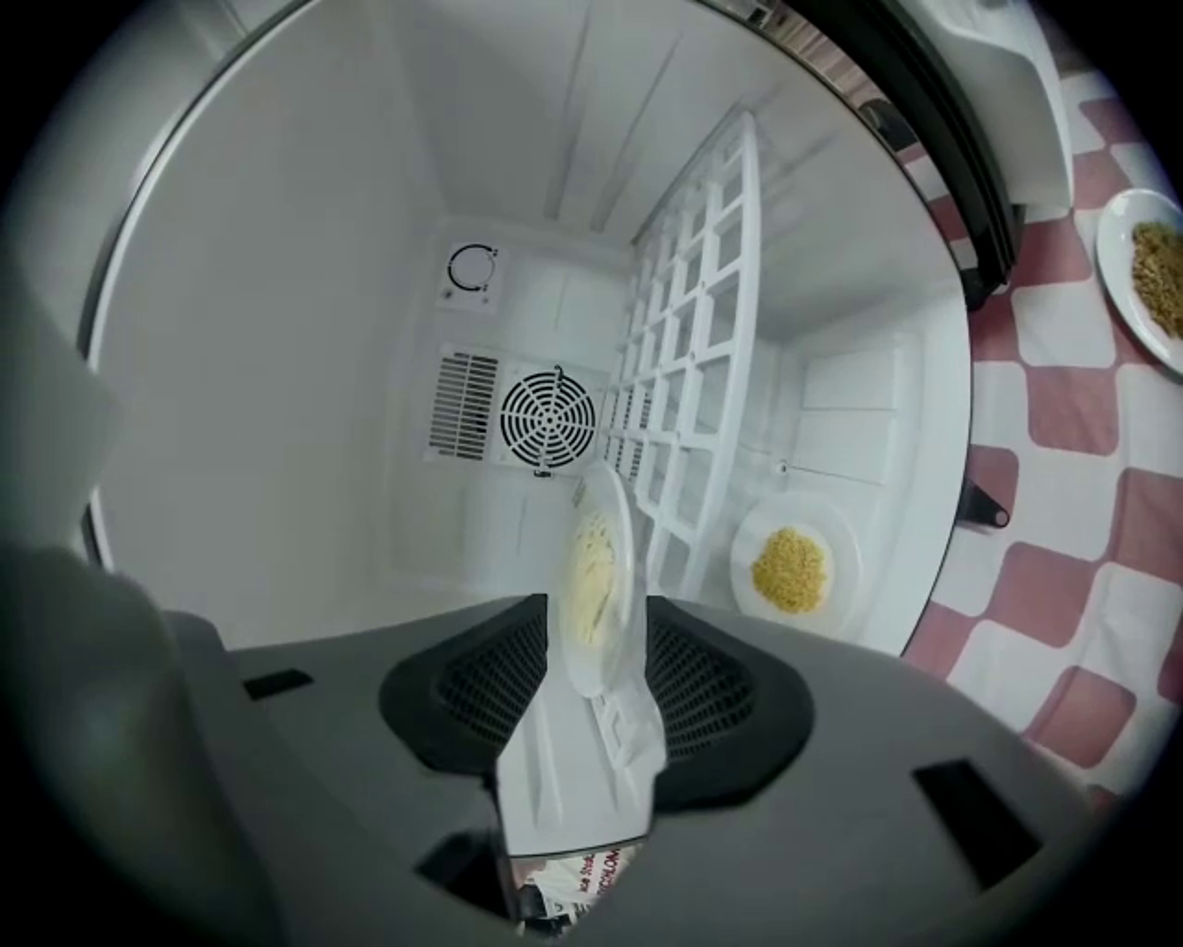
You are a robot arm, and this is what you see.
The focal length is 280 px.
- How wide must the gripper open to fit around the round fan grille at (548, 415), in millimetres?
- About 79 mm across.
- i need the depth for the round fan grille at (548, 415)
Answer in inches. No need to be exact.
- Depth: 9 in.
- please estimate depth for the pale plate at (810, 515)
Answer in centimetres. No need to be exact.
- The pale plate at (810, 515) sits about 23 cm away.
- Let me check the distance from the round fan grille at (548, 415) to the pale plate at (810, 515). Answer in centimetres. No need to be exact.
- The distance is about 26 cm.
